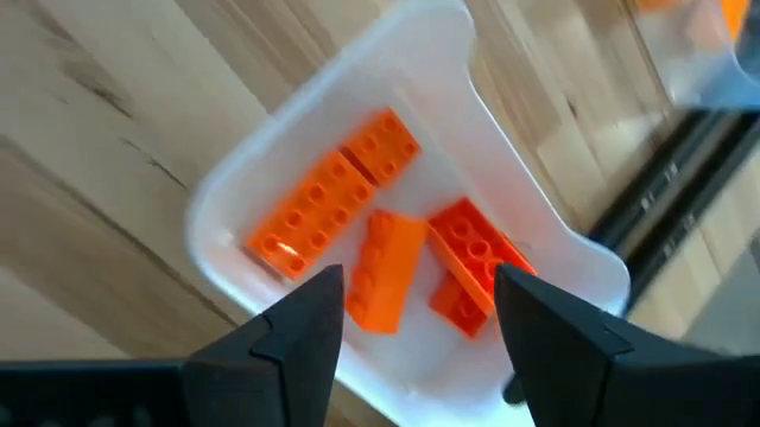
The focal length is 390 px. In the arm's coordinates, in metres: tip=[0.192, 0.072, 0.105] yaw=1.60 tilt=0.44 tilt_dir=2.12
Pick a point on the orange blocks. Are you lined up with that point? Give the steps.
Orange blocks: pixel (315, 206)
Where the gripper would land: (337, 227)
Offset right in the image ≈ -0.012 m
Offset up in the image ≈ 0.010 m
Image right, in the arm's axes = (cos(yaw), sin(yaw)) = (cos(1.60), sin(1.60)) = (-0.029, 1.000)
Image up, in the arm's axes = (-sin(yaw), cos(yaw)) = (-1.000, -0.029)
Move = offset right × image right + offset up × image up = -0.012 × (-0.029, 1.000) + 0.010 × (-1.000, -0.029) = (-0.010, -0.012) m
New position = tip + move = (0.192, 0.072) + (-0.010, -0.012) = (0.182, 0.060) m
Distance to move = √((-0.010)² + (-0.012)²) = 0.016 m
Lined up (within 0.02 m)? 0.016 < 0.02, so yes
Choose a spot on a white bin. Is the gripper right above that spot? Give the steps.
White bin: pixel (487, 155)
Where the gripper would land: (337, 227)
Offset right in the image ≈ 0.100 m
Offset up in the image ≈ 0.037 m
Image right, in the arm's axes = (cos(yaw), sin(yaw)) = (cos(1.60), sin(1.60)) = (-0.029, 1.000)
Image up, in the arm's axes = (-sin(yaw), cos(yaw)) = (-1.000, -0.029)
Move = offset right × image right + offset up × image up = 0.100 × (-0.029, 1.000) + 0.037 × (-1.000, -0.029) = (-0.040, 0.099) m
New position = tip + move = (0.192, 0.072) + (-0.040, 0.099) = (0.152, 0.171) m
Distance to move = √((-0.040)² + 0.099²) = 0.107 m
Lined up (within 0.02 m)? 0.107 ≥ 0.02, so no
